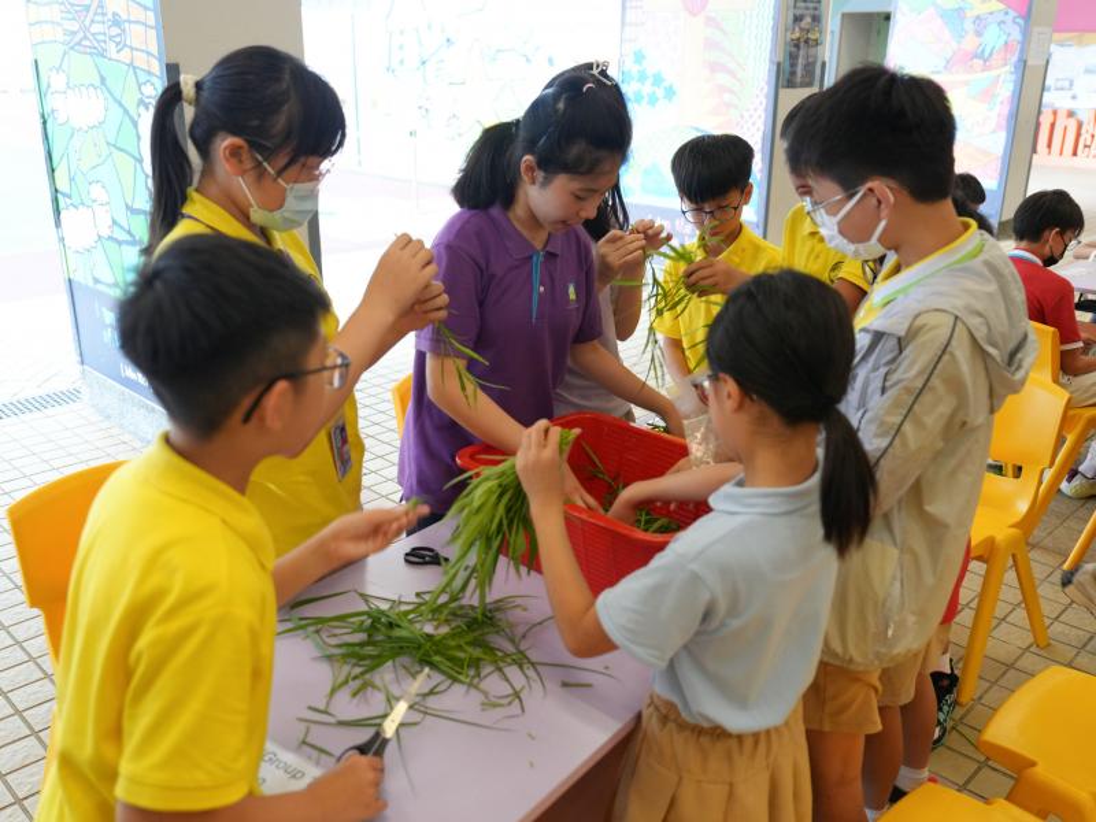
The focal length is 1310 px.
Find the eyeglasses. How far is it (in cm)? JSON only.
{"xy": [328, 367], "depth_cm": 137.2}
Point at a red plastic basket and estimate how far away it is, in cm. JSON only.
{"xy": [618, 461], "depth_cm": 208.6}
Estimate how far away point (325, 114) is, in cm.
175.2
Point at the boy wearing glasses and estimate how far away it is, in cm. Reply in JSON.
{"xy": [711, 250], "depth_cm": 263.3}
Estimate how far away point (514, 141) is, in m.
1.994
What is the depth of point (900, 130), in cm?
168.1
